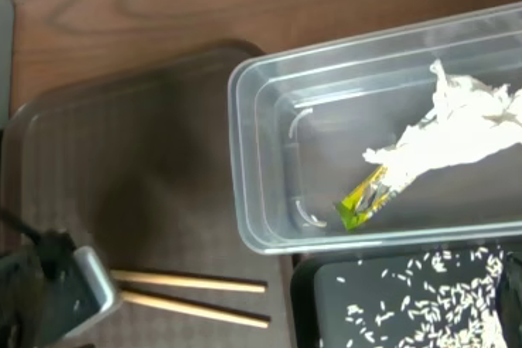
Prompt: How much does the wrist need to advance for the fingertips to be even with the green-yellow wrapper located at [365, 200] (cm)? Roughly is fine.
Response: Around 21 centimeters.

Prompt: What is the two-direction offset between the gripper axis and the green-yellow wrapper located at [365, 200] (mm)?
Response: Right: 73 millimeters, down: 121 millimeters.

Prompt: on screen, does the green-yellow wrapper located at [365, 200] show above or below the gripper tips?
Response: Above.

